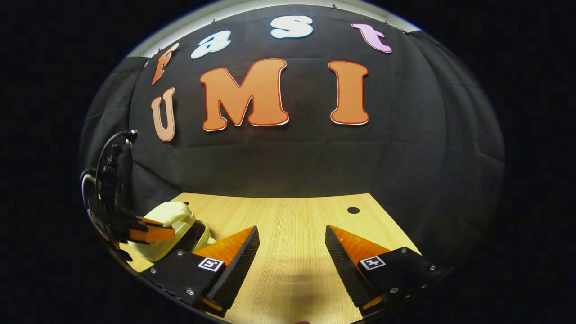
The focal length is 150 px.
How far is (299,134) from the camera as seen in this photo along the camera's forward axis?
1.650ft

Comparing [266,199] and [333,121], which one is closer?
[333,121]

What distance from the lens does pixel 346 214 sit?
50.0 cm

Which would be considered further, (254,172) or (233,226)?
(254,172)

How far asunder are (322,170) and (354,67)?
0.503 metres

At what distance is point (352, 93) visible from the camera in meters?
0.432

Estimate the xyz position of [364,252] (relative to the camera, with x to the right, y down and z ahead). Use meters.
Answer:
(0.058, 0.075, 0.081)

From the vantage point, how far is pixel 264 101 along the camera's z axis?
1.480 ft

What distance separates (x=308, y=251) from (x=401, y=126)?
648 mm

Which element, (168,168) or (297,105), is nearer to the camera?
(297,105)

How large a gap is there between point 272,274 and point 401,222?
0.831 metres

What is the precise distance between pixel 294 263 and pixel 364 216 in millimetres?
329

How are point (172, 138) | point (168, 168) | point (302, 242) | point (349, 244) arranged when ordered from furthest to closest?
point (168, 168) → point (172, 138) → point (302, 242) → point (349, 244)

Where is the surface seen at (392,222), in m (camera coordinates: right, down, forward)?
(0.385, 0.236, 0.399)

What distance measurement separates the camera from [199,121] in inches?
19.09

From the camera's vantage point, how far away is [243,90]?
434mm

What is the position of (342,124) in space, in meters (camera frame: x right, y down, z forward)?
(0.194, -0.172, 0.481)

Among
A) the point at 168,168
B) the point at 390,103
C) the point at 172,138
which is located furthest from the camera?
the point at 168,168

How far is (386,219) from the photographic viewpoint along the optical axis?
0.421 m

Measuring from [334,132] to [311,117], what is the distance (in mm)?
106

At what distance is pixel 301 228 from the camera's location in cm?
45.1

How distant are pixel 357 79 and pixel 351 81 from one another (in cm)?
3.3

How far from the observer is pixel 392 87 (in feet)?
1.321
